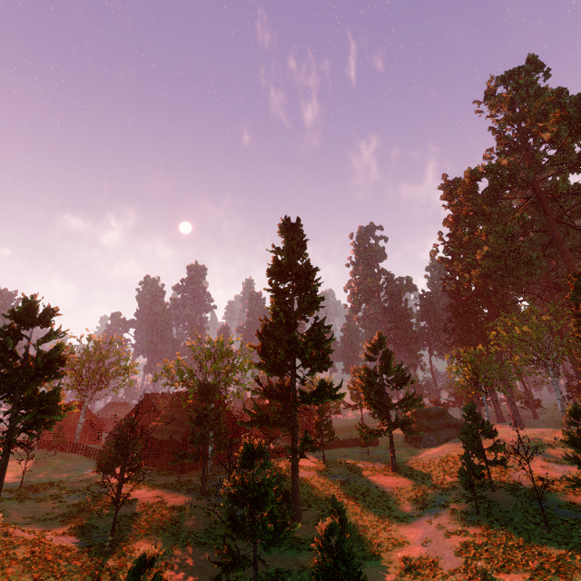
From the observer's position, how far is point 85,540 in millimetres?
16172

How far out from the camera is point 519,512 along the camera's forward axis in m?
18.1

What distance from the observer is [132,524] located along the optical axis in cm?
1850

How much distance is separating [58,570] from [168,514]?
8593mm

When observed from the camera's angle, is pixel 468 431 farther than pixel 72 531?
Yes

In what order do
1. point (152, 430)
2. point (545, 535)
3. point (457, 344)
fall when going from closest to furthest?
point (545, 535)
point (152, 430)
point (457, 344)

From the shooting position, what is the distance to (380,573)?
15.2 metres

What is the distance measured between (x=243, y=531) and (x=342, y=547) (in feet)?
18.3

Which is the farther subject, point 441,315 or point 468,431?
point 441,315

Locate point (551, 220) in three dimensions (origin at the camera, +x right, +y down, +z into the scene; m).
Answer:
(34.51, -9.30, 38.41)

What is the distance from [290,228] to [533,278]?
4616 cm

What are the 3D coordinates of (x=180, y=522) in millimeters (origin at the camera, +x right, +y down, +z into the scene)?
(-7220, 15183, 19016)

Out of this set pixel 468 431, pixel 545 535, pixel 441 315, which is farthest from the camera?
pixel 441 315

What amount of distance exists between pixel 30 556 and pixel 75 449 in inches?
1311

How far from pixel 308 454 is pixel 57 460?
31325mm

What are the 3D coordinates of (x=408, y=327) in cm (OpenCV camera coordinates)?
(2906, 902, 7125)

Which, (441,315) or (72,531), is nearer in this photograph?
(72,531)

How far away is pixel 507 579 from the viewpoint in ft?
40.1

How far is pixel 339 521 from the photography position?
571 inches

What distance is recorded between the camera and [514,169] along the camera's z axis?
39.3 m

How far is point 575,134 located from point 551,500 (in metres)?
46.5

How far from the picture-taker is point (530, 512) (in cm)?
1778

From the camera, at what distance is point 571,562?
13359 mm
